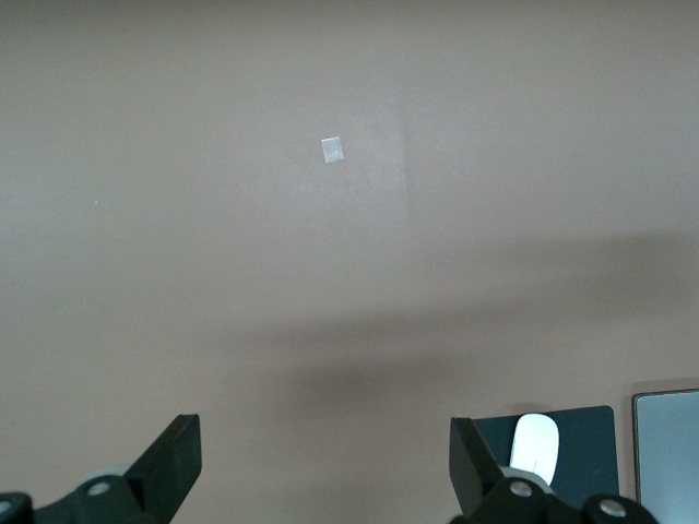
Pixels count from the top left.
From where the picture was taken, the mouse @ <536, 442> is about 22.0 inches away.
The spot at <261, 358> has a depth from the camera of 22.9 inches.
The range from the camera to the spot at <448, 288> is 22.1 inches.
